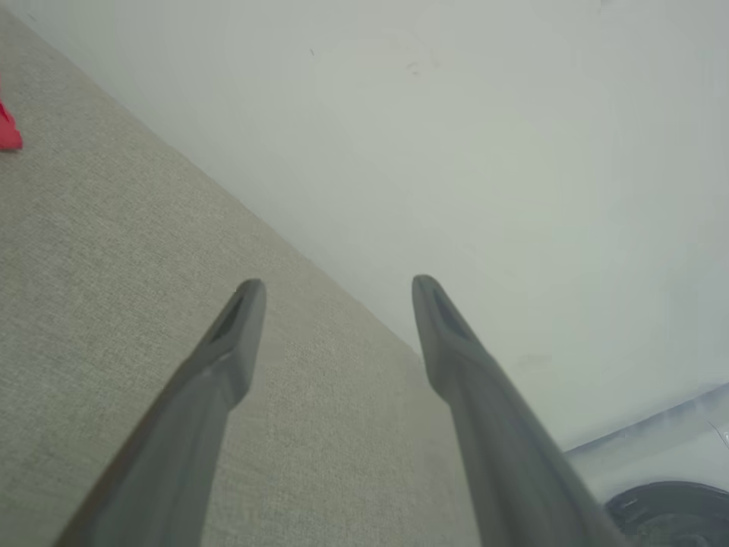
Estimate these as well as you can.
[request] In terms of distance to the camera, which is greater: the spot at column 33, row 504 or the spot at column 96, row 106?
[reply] spot at column 96, row 106
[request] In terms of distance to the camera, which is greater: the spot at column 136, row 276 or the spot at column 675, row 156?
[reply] spot at column 675, row 156
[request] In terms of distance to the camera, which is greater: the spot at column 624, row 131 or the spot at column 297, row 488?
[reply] spot at column 624, row 131
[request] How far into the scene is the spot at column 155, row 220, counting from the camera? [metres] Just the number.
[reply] 0.279
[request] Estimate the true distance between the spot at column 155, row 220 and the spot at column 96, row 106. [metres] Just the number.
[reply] 0.132
